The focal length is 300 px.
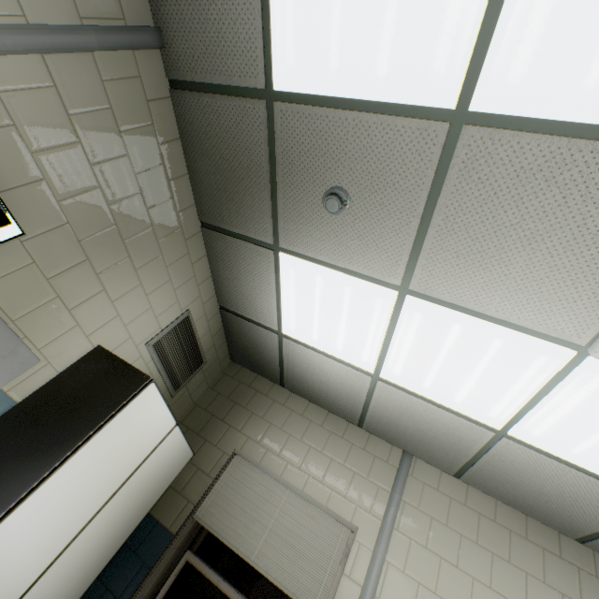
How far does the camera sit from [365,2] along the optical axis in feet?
4.10

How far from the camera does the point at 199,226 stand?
2.65 metres

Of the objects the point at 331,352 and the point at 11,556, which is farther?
the point at 331,352

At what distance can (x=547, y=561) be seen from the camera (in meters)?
2.51

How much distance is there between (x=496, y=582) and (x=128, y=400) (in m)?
3.16

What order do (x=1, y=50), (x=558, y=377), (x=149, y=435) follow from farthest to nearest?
(x=149, y=435) → (x=558, y=377) → (x=1, y=50)

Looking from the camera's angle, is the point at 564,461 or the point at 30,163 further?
the point at 564,461

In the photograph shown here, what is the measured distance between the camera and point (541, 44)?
42.6 inches

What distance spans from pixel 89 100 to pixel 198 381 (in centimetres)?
274

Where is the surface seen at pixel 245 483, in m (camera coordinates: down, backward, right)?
(1.75, -2.85, -0.51)

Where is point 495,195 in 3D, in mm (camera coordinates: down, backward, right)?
(-494, -1418, 928)

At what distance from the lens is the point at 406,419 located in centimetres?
279

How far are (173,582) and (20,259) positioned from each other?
8.96 ft

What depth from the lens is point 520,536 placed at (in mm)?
2627

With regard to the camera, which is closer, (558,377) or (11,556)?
(11,556)

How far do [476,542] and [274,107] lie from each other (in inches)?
146

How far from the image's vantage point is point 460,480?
2951mm

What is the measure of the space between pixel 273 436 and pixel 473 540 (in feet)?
6.54

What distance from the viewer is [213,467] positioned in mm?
3008

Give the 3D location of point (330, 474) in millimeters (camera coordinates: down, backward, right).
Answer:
(1736, -2979, 312)

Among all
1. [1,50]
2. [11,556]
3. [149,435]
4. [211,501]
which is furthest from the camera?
[211,501]

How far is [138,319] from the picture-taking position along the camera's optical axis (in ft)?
7.90

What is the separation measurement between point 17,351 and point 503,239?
256 centimetres
